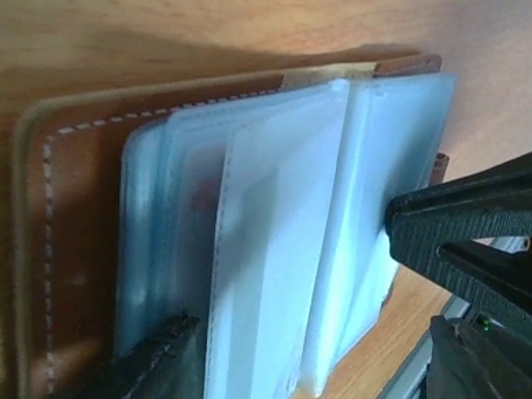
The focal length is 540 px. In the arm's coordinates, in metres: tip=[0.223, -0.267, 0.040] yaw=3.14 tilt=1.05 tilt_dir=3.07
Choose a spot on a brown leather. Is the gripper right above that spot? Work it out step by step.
Brown leather: at (71, 139)
Where the gripper would land: (228, 305)
Gap right in the image ≈ -0.019 m
Gap up in the image ≈ 0.043 m
Image right, in the arm's axes = (cos(yaw), sin(yaw)) = (cos(3.14), sin(3.14)) = (-1.000, 0.002)
Image up, in the arm's axes = (-sin(yaw), cos(yaw)) = (-0.002, -1.000)
Move = gap right · image right + gap up · image up = -0.019 · (-1.000, 0.002) + 0.043 · (-0.002, -1.000) = (0.019, -0.043) m
Target = tip + move = (0.223, -0.267) + (0.019, -0.043) = (0.242, -0.310) m
Distance to move = √(0.019² + (-0.043)²) = 0.047 m
Lined up (within 0.02 m)? 0.047 ≥ 0.02, so no
